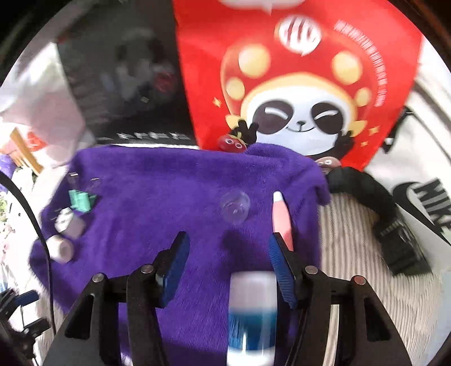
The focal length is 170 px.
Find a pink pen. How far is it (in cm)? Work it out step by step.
Position in the image: (282, 217)
Edge pixels: (272, 222), (291, 220)
Apparent size = √((291 - 272)² + (222 - 220)²) = 19 px
Physical size ≈ 1.8 cm
Depth = focal length × physical size / apparent size = 170 × 1.8 / 19 = 16.1 cm
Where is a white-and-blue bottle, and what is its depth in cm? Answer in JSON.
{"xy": [252, 315], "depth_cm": 9.1}
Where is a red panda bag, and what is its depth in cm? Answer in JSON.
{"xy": [296, 84], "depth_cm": 12.0}
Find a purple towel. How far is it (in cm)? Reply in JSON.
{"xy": [158, 197], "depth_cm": 18.2}
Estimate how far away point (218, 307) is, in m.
0.122
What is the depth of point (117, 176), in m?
0.198
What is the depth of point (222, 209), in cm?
17.3
